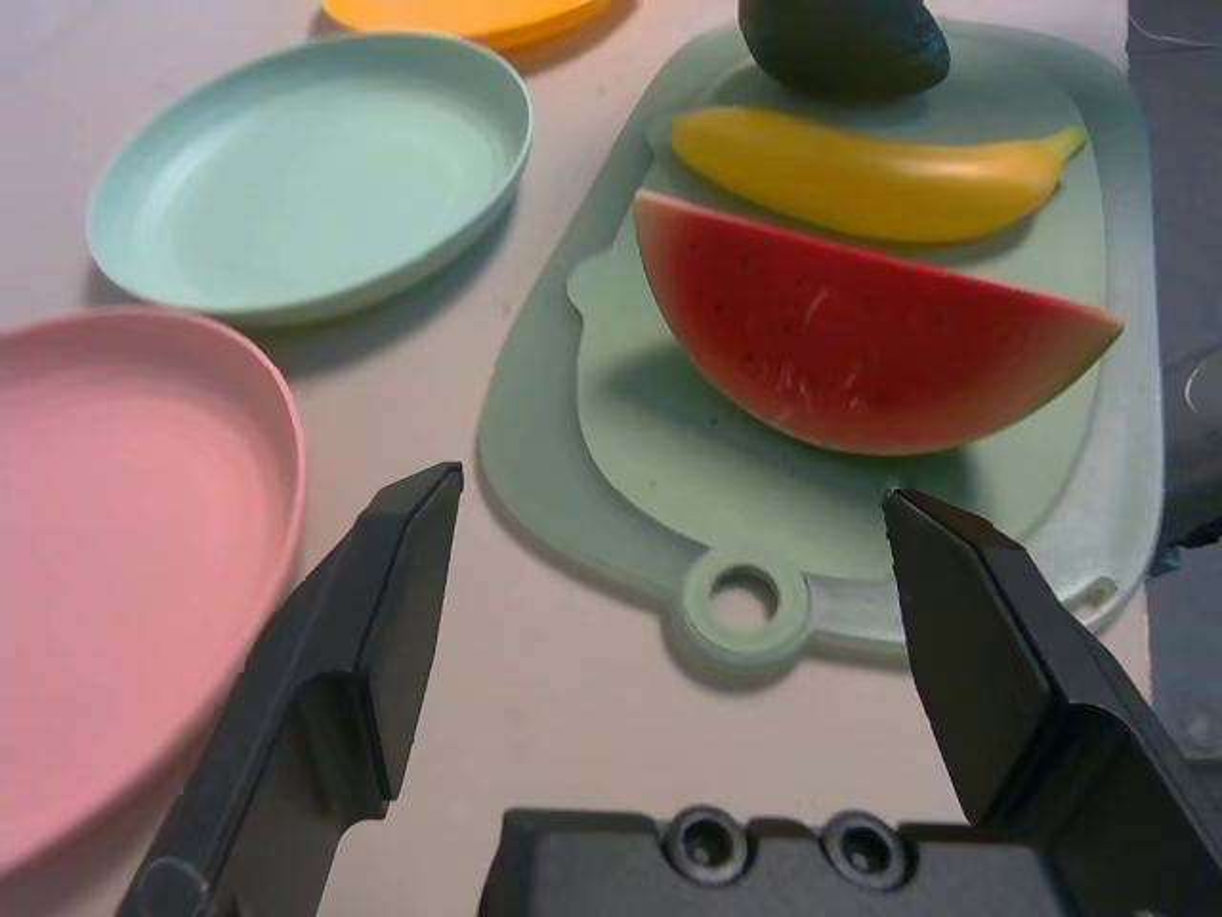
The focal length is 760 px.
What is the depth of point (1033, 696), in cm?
8.0
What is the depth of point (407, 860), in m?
0.184
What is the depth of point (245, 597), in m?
0.222
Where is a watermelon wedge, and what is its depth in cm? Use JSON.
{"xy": [860, 352], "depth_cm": 18.6}
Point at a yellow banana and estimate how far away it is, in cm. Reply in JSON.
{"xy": [846, 182], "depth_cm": 26.3}
